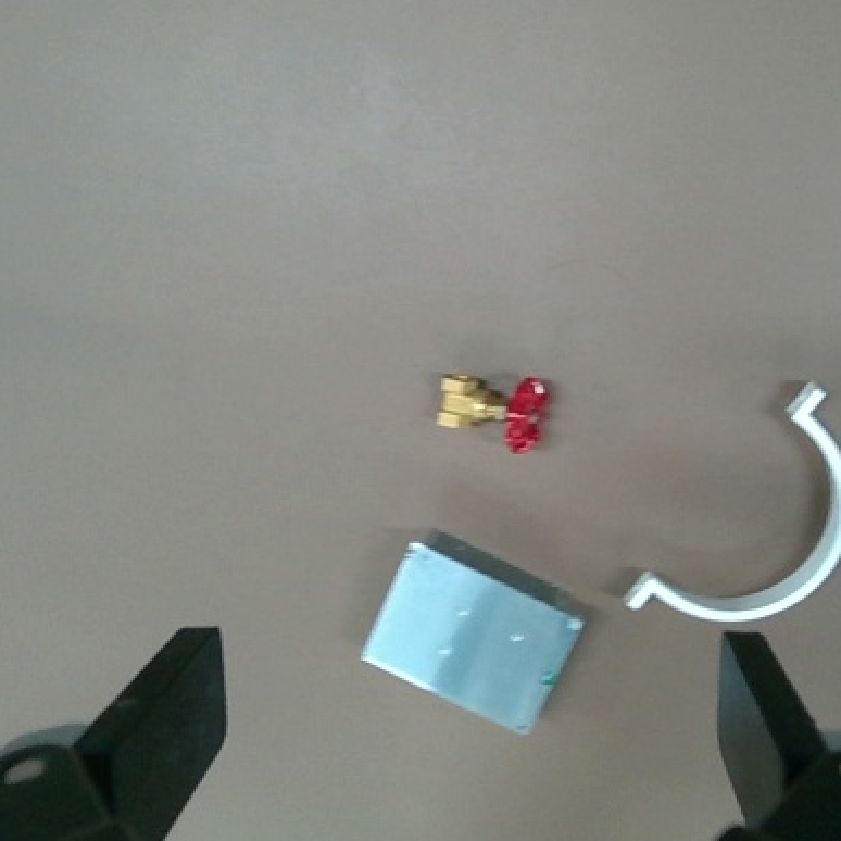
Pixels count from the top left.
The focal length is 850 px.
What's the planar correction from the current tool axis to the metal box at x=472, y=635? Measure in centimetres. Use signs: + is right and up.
-2.6, -16.8
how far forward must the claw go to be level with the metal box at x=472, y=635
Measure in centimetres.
41.1
